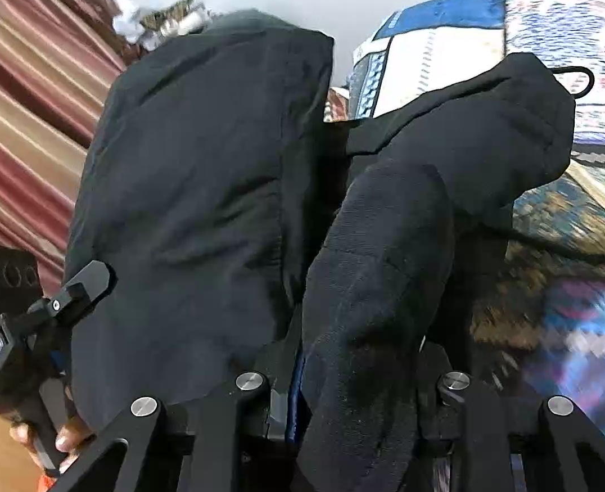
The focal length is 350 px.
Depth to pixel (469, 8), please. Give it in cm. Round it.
About 36 cm.
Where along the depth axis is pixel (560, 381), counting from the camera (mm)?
About 145 mm.
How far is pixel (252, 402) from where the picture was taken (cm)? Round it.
About 8 cm.
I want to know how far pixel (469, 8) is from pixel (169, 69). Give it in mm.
About 419 mm.
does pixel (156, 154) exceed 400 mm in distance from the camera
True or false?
False.
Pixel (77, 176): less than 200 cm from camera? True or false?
True.
